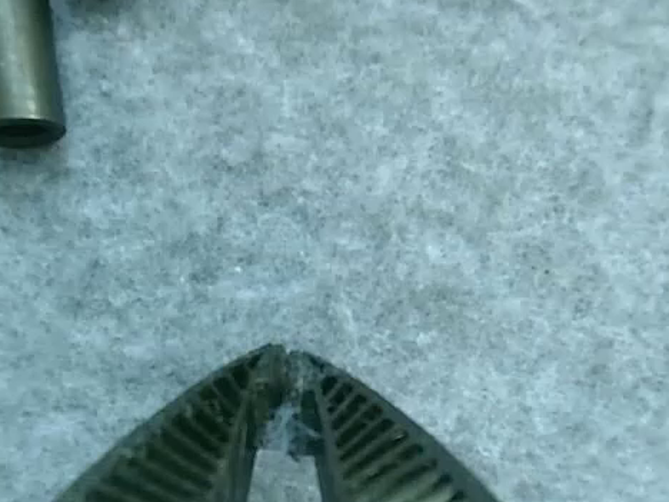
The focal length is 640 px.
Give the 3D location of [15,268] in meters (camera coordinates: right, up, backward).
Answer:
(-0.069, -0.004, -0.139)

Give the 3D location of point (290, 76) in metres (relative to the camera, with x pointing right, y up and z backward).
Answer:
(-0.010, 0.040, -0.145)

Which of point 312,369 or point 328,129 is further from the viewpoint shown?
point 328,129

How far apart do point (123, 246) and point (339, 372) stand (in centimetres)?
5.7

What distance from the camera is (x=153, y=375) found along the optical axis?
5.38 inches

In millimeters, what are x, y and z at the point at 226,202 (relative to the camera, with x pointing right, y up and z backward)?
(-24, 11, -142)

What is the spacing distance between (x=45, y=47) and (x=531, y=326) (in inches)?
4.69

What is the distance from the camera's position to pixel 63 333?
137mm

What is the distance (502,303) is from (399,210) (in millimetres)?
30

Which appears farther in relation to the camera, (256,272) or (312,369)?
(256,272)

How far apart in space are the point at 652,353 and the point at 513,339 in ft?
0.098

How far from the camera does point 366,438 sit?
103mm

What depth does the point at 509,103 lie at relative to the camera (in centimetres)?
14.6

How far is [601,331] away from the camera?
14.0cm

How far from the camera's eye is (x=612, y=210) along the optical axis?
0.470 ft

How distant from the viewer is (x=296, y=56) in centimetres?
14.6

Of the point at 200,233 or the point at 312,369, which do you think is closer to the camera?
the point at 312,369

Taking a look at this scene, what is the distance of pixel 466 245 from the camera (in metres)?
0.141

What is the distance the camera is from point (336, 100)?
0.145m

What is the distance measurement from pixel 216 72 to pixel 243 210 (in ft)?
0.107

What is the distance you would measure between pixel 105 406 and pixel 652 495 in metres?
0.116
